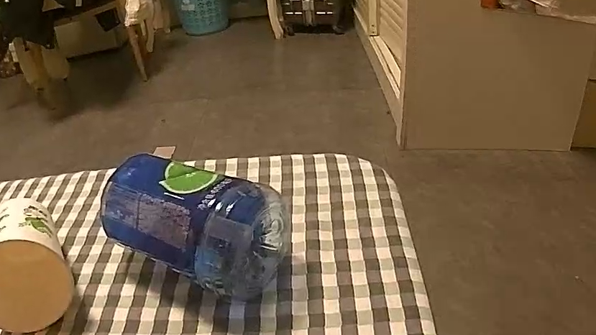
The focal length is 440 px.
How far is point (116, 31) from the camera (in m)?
2.17
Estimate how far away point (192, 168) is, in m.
0.27
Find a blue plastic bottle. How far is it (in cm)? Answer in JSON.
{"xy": [214, 228], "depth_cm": 23.3}
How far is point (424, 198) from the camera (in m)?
1.10
